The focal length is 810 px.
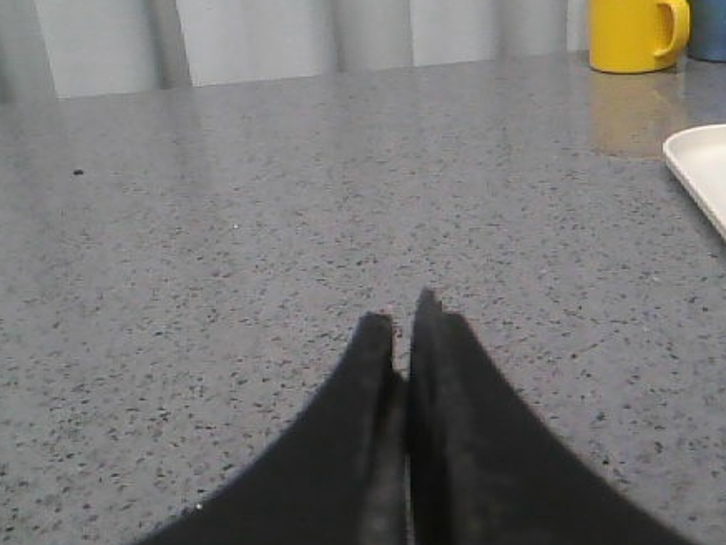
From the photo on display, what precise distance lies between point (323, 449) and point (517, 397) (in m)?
0.02

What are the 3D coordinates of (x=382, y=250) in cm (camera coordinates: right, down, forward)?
(0.9, -1.0, 37.3)

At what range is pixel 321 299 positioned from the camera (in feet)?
1.11

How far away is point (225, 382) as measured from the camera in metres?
0.30

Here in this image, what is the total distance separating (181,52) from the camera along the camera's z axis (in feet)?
2.37

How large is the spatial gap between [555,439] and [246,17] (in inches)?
25.85

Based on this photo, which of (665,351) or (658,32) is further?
(658,32)

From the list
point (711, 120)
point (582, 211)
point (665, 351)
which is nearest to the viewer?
point (665, 351)

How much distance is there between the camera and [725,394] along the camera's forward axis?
9.87 inches

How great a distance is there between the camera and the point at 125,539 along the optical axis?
23.5cm

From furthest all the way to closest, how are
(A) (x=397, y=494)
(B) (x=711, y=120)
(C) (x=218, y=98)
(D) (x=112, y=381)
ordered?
(C) (x=218, y=98)
(B) (x=711, y=120)
(D) (x=112, y=381)
(A) (x=397, y=494)

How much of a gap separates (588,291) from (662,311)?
3.0cm

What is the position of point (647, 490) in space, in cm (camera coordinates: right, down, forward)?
(7.6, 5.8, 22.2)

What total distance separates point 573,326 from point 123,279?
206mm

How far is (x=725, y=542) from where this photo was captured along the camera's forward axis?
20.3 cm

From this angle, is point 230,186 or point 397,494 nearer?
point 397,494

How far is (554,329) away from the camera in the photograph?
29.6cm

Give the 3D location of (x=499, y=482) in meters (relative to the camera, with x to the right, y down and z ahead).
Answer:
(0.012, 0.019, 0.076)

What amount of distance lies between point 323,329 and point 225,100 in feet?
1.32

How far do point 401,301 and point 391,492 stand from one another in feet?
0.82

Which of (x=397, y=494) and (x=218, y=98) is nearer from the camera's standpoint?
(x=397, y=494)

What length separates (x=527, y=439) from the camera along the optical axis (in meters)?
0.08

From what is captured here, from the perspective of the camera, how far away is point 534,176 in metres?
0.43
